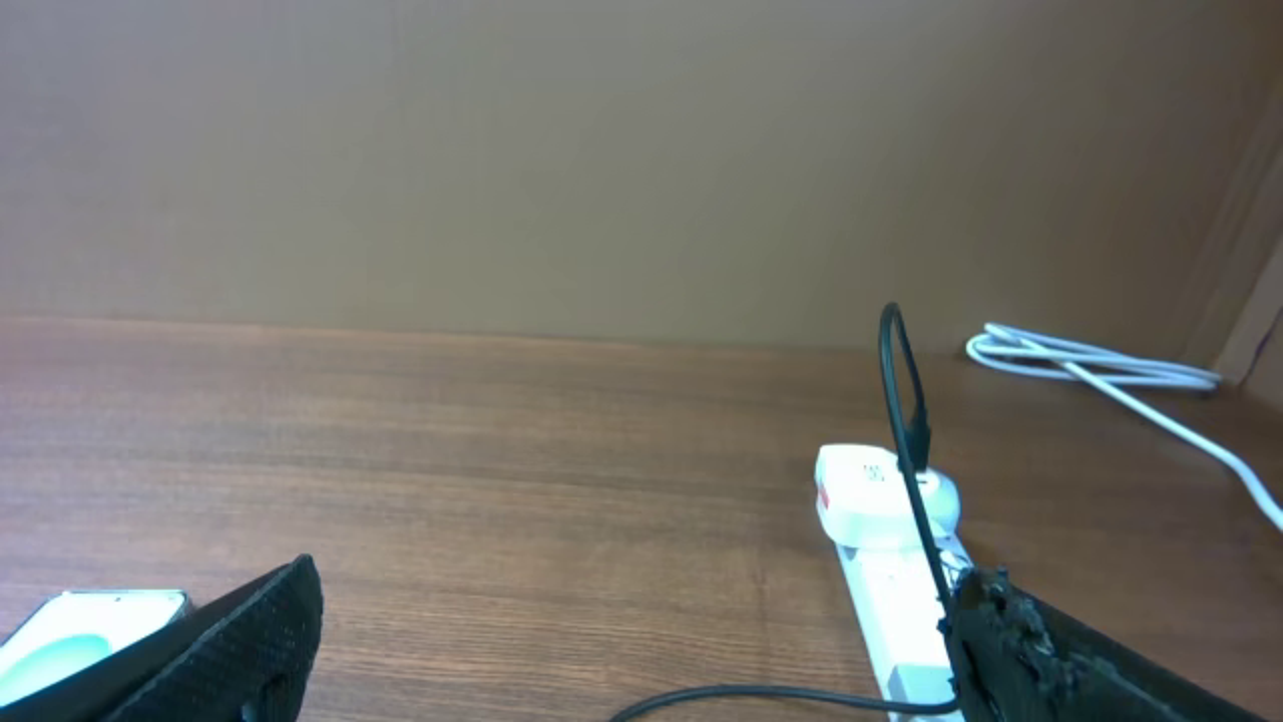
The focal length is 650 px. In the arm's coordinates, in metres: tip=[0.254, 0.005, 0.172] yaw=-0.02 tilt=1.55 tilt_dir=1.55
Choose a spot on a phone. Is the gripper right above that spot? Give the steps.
Phone: pixel (87, 622)
Where the gripper would land: below the picture
Gap right in the picture ~ -0.257 m
Gap up in the picture ~ 0.153 m
Picture right, in the arm's axes = (cos(yaw), sin(yaw)) = (cos(-0.02), sin(-0.02)) = (1.000, -0.020)
Picture up, in the arm's axes = (-sin(yaw), cos(yaw)) = (0.020, 1.000)
Move = gap right * picture right + gap up * picture up = -0.257 * (1.000, -0.020) + 0.153 * (0.020, 1.000) = (-0.254, 0.158) m
New position = tip + move = (0.254, 0.005) + (-0.254, 0.158) = (0.000, 0.163) m
Length of the move = sqrt((-0.254)**2 + 0.158**2) = 0.299 m
Lined up (within 0.02 m)? 0.299 >= 0.02, so no
